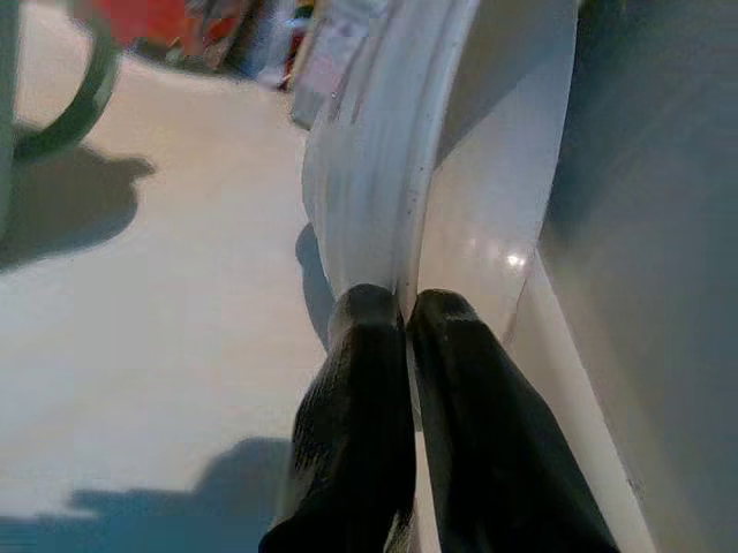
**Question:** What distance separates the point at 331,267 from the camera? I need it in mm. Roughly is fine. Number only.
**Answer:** 135

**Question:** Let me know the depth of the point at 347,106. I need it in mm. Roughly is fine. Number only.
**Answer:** 126

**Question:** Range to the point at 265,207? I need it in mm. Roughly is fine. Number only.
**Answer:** 233

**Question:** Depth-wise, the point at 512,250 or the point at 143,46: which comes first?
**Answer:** point at 512,250

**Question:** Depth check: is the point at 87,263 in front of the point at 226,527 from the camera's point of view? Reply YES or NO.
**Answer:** NO

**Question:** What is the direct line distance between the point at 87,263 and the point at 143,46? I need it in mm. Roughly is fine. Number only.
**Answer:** 212

